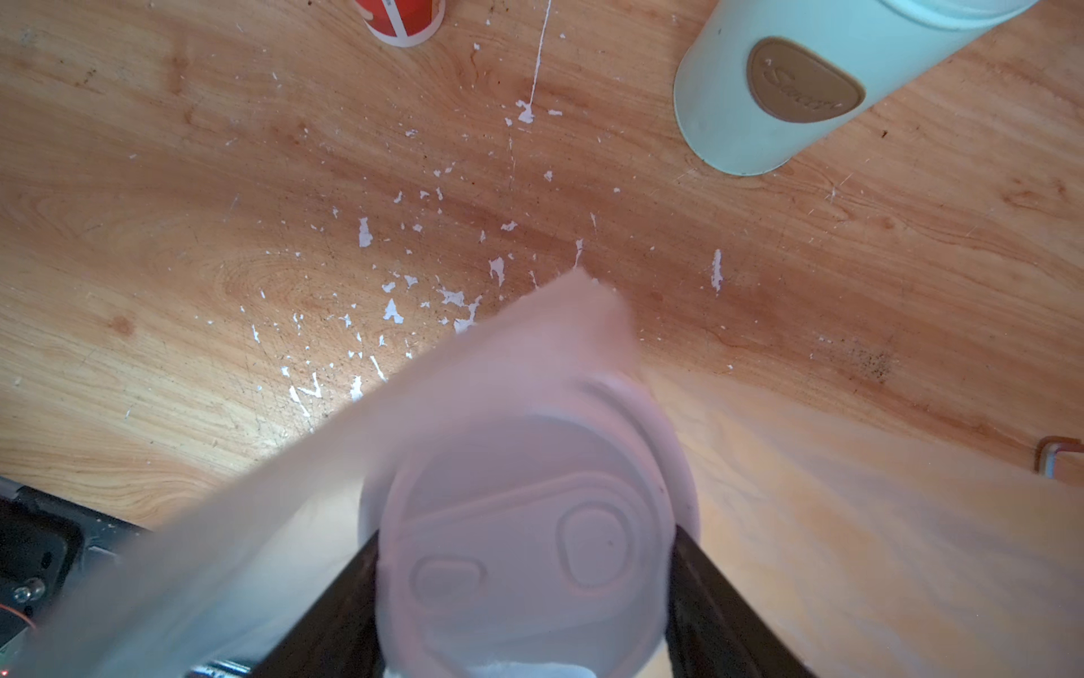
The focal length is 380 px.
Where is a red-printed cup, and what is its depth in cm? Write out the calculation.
Position in the image: (401, 22)
Edge pixels: (366, 23), (440, 23)
Apparent size = 440 − 366 = 74 px
Real size ≈ 4.9 cm
Distance = focal length × real size / apparent size = 380 × 4.9 / 74 = 25.2 cm
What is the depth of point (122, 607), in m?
0.253
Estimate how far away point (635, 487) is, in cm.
8.5
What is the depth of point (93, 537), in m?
0.258
